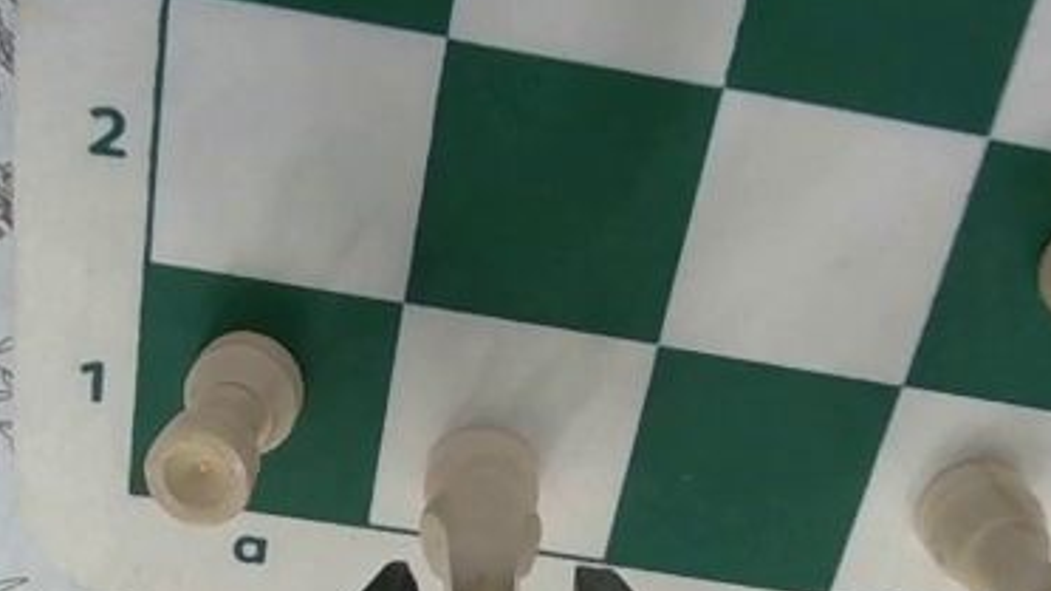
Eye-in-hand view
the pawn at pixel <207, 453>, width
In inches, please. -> 0.5
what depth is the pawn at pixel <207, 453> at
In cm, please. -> 15.2
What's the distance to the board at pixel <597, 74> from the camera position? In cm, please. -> 16.2
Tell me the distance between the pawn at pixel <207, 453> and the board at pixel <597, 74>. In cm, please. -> 7.1
